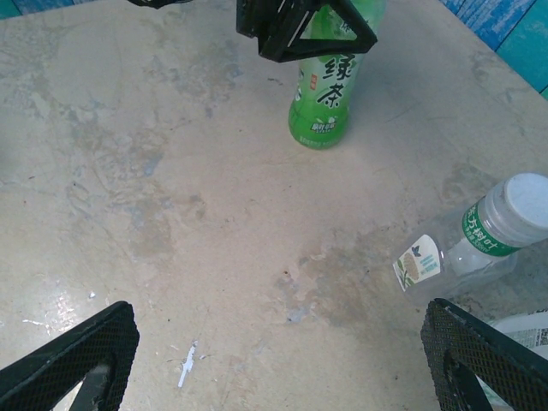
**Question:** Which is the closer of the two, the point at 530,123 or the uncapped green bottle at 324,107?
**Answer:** uncapped green bottle at 324,107

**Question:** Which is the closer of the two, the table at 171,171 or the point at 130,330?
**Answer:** point at 130,330

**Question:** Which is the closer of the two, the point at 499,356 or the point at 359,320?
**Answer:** point at 499,356

